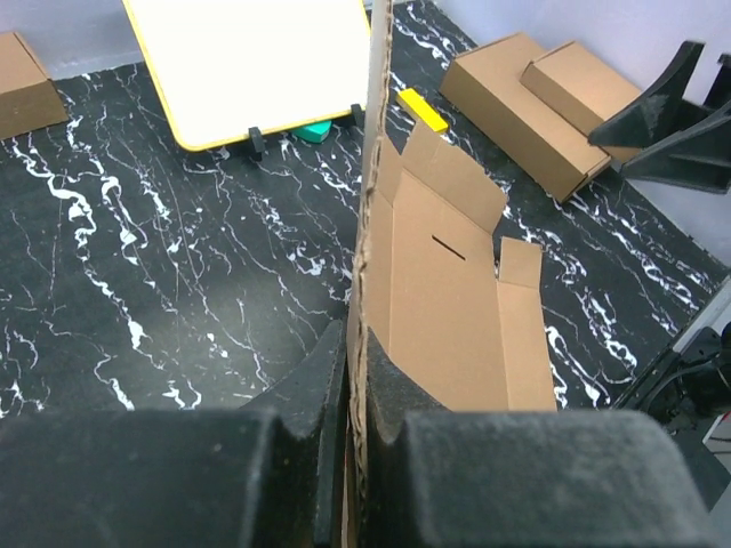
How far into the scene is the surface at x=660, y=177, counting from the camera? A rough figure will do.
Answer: ~38 cm
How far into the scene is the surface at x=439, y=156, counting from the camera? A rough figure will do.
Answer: ~50 cm
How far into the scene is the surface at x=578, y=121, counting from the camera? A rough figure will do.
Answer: ~63 cm
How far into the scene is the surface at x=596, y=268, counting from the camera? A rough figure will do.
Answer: ~60 cm
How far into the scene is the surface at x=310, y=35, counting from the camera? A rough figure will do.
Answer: ~57 cm
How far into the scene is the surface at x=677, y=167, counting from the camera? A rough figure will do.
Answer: ~38 cm
